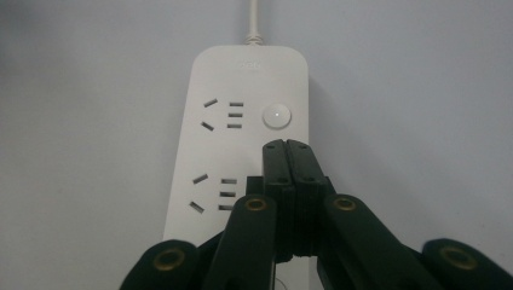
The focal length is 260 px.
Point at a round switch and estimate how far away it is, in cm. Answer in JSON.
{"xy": [276, 111], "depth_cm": 13.9}
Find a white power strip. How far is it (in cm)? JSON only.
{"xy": [246, 105], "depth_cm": 14.3}
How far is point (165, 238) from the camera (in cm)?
12.2
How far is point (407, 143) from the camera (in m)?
0.17
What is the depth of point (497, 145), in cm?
16.2
